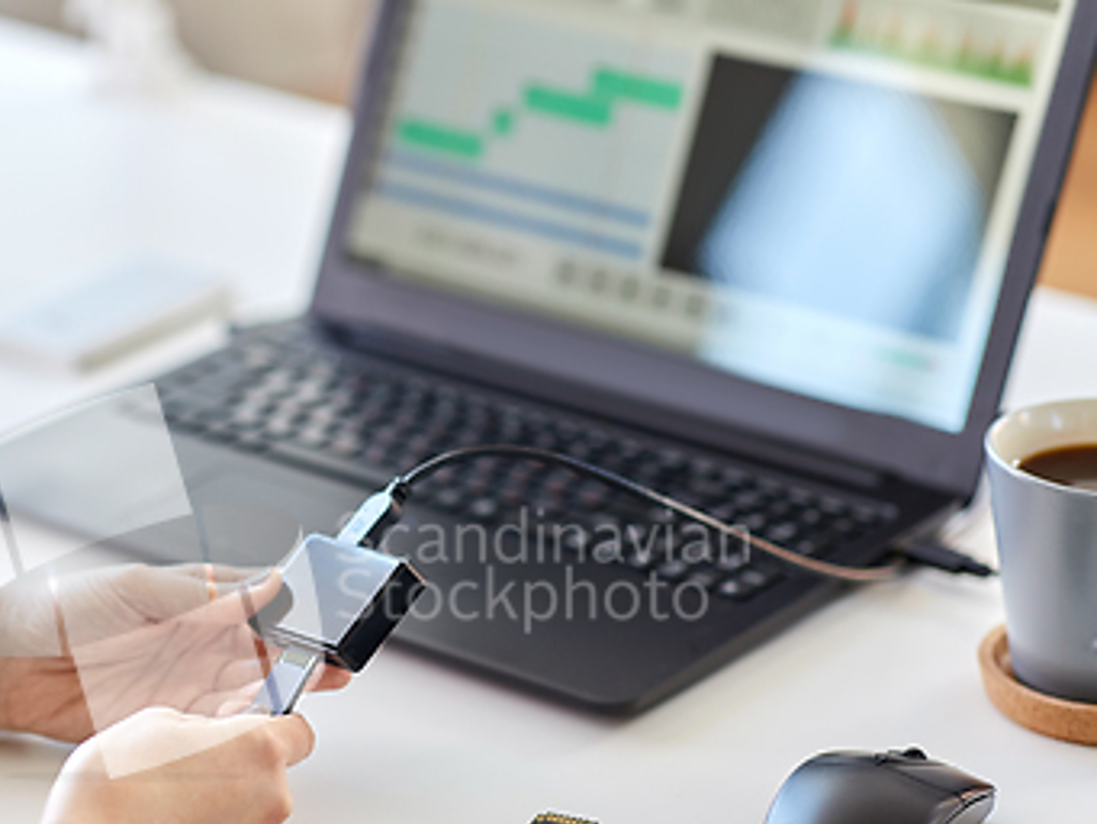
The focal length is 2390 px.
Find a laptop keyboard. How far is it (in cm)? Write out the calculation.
Pixel: (493, 490)
Edge pixels: (159, 381), (860, 542)
Apparent size = sqrt((860 - 159)**2 + (542 - 381)**2) = 719 px
Real size ~ 31.3 cm
Distance from the camera = focal length * real size / apparent size = 2390 * 31.3 / 719 = 104.0 cm
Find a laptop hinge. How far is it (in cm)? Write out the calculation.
Pixel: (606, 407)
Edge pixels: (316, 323), (883, 484)
Apparent size = sqrt((883 - 316)**2 + (484 - 323)**2) = 589 px
Real size ~ 27.6 cm
Distance from the camera = focal length * real size / apparent size = 2390 * 27.6 / 589 = 112.0 cm
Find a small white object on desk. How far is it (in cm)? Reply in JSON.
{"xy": [110, 313], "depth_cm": 121.9}
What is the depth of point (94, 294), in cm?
124.2
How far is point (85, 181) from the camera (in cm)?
143.0
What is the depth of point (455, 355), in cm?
112.3
